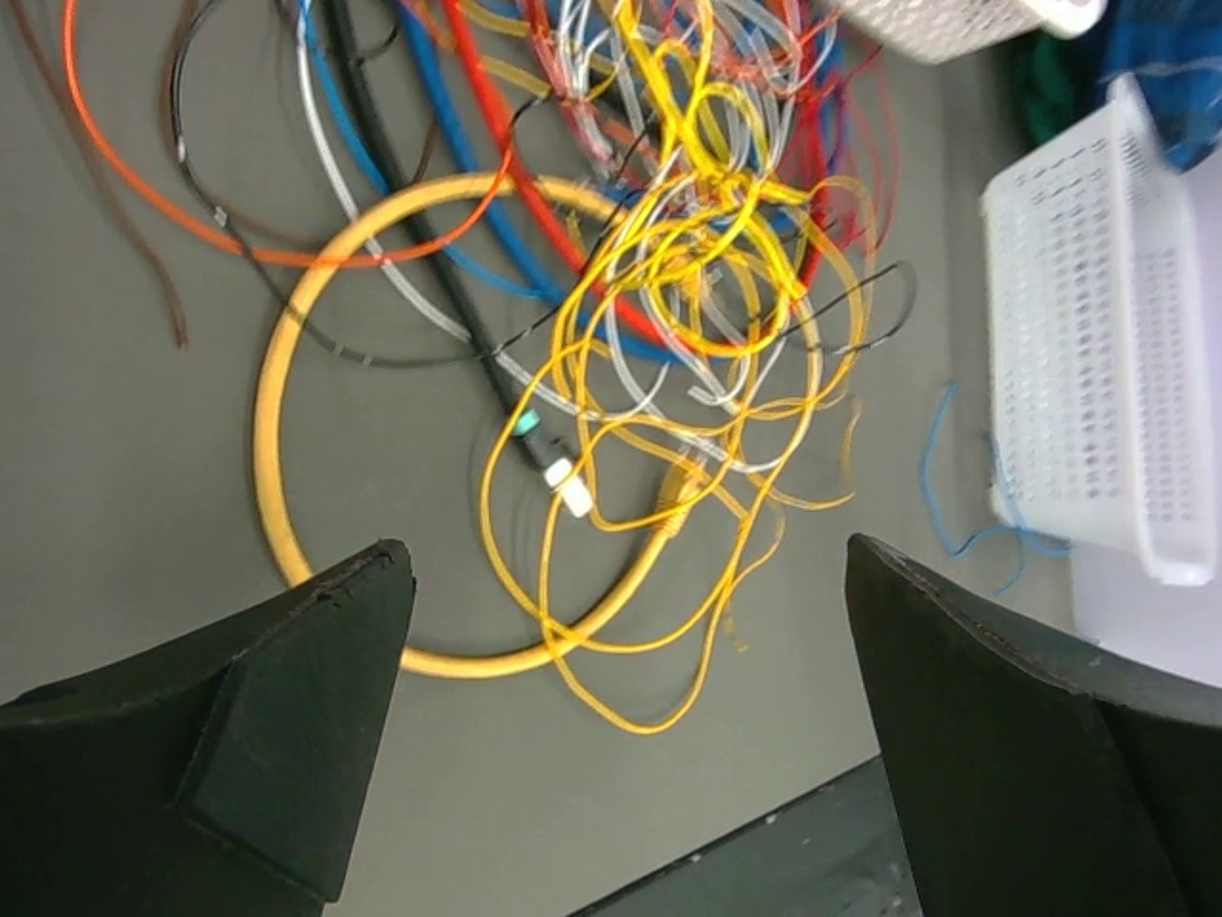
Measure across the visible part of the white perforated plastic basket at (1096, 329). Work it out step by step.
Actual span ≈ 29.7 cm
Edge pixels: (1089, 117), (1108, 544)
Apparent span = √((1108 − 1089)² + (544 − 117)²) = 427 px
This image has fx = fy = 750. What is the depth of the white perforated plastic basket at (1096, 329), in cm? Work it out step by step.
Depth = focal length × actual span / apparent span = 750 × 29.7 / 427 = 52.2 cm
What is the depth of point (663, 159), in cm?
28.6
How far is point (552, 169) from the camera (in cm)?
27.9
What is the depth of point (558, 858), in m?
0.261
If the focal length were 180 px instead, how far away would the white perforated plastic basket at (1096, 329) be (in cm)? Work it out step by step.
Depth = focal length × actual span / apparent span = 180 × 29.7 / 427 = 12.5 cm
